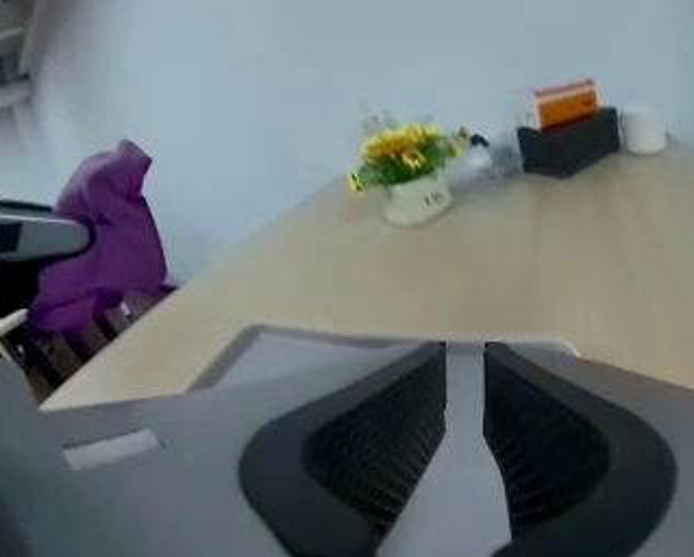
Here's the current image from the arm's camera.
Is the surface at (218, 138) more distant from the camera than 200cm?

no

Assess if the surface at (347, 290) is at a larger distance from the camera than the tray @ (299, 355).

yes

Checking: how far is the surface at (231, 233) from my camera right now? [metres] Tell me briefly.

From where the picture was taken, the surface at (231, 233) is about 1.649m away.

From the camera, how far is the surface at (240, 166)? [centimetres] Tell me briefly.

The estimated depth of the surface at (240, 166) from the camera is 133.3cm.

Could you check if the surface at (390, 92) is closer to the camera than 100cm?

yes

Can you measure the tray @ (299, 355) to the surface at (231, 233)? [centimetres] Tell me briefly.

The vector from the tray @ (299, 355) to the surface at (231, 233) has a length of 138.3cm.

